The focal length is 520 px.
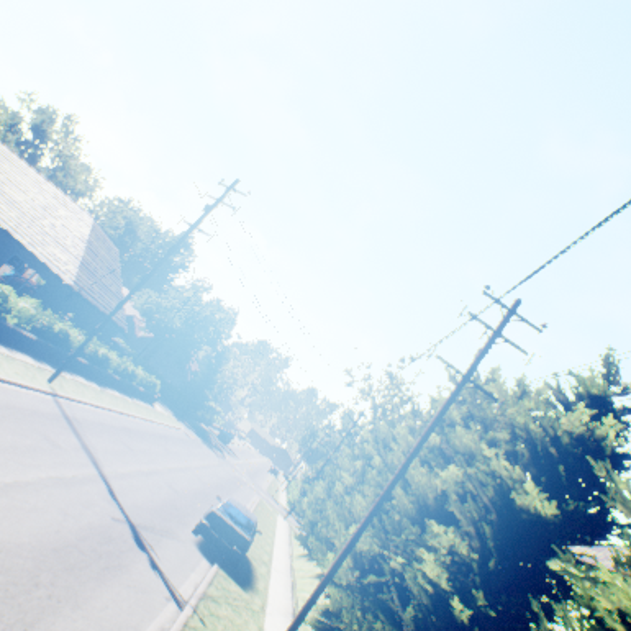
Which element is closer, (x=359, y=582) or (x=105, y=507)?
(x=105, y=507)

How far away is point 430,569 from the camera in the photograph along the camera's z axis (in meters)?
11.5

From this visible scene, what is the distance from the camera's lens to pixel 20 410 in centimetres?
1534

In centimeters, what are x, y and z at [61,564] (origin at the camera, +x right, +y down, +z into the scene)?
(-464, 446, 957)

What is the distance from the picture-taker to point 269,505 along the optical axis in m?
46.7

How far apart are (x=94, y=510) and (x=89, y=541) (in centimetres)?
191

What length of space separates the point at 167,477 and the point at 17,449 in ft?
39.2

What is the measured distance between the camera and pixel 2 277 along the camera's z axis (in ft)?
113

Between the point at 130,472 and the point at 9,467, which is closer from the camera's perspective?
the point at 9,467

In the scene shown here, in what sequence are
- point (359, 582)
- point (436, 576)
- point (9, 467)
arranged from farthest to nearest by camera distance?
point (359, 582), point (436, 576), point (9, 467)

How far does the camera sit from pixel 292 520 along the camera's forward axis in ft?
172

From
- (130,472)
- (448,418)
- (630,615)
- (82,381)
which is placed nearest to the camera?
(630,615)

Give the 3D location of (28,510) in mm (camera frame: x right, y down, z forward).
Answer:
(-5710, 3810, 10301)

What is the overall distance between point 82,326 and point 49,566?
85.4ft

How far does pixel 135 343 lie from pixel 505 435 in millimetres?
64578

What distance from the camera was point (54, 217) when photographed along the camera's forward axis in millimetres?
32334

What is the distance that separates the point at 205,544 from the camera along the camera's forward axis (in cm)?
1886

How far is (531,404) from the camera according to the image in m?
18.0

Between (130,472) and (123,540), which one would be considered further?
(130,472)

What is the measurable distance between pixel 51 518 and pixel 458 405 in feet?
61.8

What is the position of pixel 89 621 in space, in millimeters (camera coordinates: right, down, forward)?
(-3734, 4948, 8753)

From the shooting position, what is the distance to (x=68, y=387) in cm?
2315

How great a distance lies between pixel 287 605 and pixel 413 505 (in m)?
6.13
